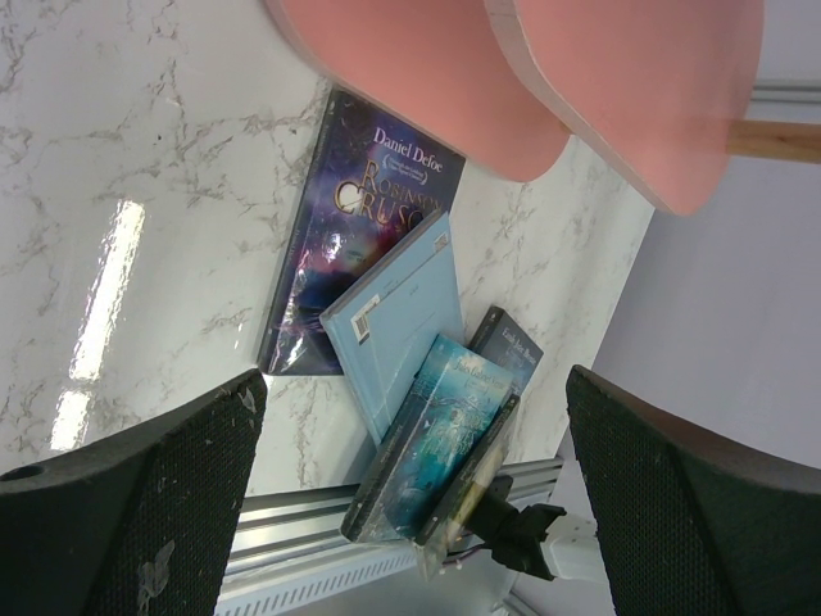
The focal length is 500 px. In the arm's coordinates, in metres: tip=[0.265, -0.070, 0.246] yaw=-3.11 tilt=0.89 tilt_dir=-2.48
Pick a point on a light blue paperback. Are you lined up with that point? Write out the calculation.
Light blue paperback: pixel (382, 326)
Going straight down, the gripper lands at: (139, 233)
Offset right in the image ≈ 0.158 m
Offset up in the image ≈ -0.103 m
Image right, in the arm's axes = (cos(yaw), sin(yaw)) = (cos(-3.11), sin(-3.11)) = (-1.000, -0.032)
Image up, in the arm's axes = (-sin(yaw), cos(yaw)) = (0.032, -1.000)
Move = offset right · image right + offset up · image up = 0.158 · (-1.000, -0.032) + (-0.103) · (0.032, -1.000) = (-0.161, 0.098) m
Goal = tip + move = (0.265, -0.070) + (-0.161, 0.098) = (0.104, 0.028) m
Length of the move = √((-0.161)² + 0.098²) = 0.188 m
Lined up (within 0.02 m)? 0.188 ≥ 0.02, so no
